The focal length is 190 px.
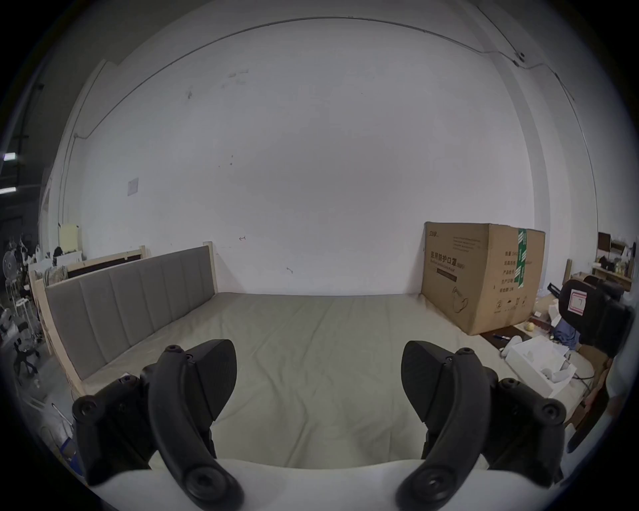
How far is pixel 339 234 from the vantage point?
1206 millimetres

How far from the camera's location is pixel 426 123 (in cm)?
102.0

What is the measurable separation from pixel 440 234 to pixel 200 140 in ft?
6.13

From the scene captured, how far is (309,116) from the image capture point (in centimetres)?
108.4

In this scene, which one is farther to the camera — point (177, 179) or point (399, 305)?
point (177, 179)

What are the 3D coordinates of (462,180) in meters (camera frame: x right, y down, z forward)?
(1.054, -0.563, 1.067)

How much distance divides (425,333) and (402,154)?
1101 millimetres

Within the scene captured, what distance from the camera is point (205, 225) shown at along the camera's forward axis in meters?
1.25

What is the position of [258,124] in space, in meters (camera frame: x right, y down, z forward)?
(-0.448, -0.958, 1.110)

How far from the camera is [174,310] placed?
81.0 cm

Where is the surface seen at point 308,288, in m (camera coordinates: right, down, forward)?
(-0.081, 0.218, 1.273)

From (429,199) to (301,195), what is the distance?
87.0cm

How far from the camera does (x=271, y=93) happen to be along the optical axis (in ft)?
3.48

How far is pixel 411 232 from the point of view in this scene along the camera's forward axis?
1172 mm

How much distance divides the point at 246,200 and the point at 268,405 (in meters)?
1.19

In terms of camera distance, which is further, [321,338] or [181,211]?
[181,211]

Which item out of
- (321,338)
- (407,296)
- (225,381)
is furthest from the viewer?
(407,296)

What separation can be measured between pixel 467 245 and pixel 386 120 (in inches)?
38.94

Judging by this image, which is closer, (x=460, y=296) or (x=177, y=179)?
(x=460, y=296)

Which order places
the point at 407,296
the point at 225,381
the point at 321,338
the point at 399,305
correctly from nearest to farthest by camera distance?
the point at 225,381
the point at 321,338
the point at 399,305
the point at 407,296

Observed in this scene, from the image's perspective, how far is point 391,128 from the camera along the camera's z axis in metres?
1.06

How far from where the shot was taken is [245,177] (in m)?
1.18

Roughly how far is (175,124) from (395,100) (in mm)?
1895
